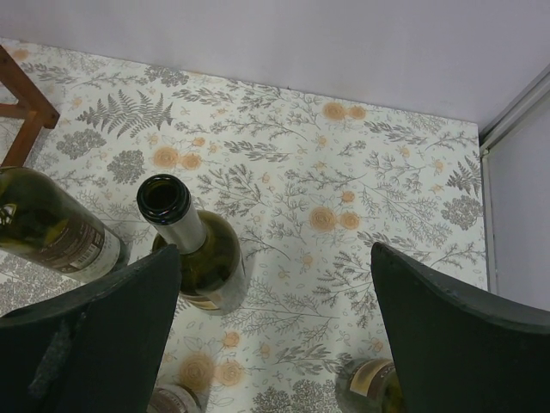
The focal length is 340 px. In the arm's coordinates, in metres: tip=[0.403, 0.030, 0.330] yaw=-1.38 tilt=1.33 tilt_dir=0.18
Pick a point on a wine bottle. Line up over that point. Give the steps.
Wine bottle: at (367, 383)
Going straight down, the gripper lands at: (266, 335)
Gap right in the image ≈ 0.088 m
Gap up in the image ≈ -0.056 m
Image right, in the arm's axes = (cos(yaw), sin(yaw)) = (cos(-1.38), sin(-1.38)) = (0.190, -0.982)
Image up, in the arm's axes = (-sin(yaw), cos(yaw)) = (0.982, 0.190)
Move = gap right * image right + gap up * image up = 0.088 * (0.190, -0.982) + (-0.056) * (0.982, 0.190) = (-0.038, -0.097) m
Target = tip + move = (0.403, 0.030) + (-0.038, -0.097) = (0.365, -0.067) m
Length of the move = sqrt((-0.038)^2 + (-0.097)^2) = 0.104 m
Lined up before the move (within 0.02 m)? 0.104 >= 0.02, so no
